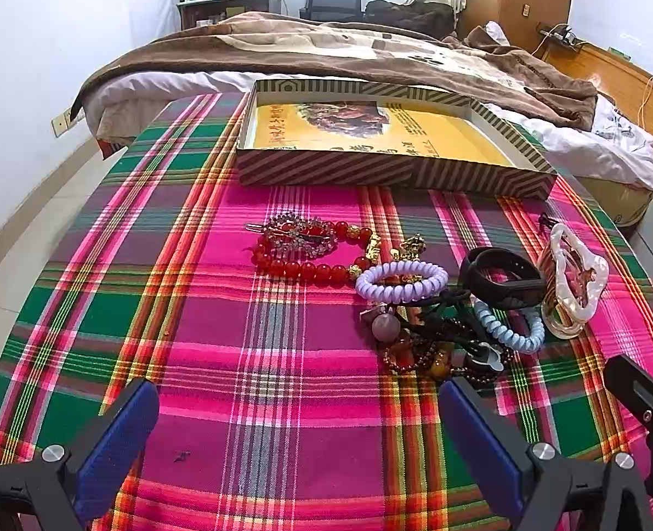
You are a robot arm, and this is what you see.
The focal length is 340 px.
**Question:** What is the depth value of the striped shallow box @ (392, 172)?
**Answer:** Approximately 27.9 centimeters.

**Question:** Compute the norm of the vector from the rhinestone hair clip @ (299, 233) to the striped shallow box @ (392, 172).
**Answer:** It comes to 11.2 centimeters.

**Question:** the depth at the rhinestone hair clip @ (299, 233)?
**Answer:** Roughly 22.2 centimeters from the viewpoint.

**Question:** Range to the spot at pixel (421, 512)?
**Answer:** It's roughly 11.7 centimeters from the lens.

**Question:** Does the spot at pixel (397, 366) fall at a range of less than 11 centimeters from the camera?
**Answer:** No

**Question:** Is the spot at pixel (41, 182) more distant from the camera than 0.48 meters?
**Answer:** Yes

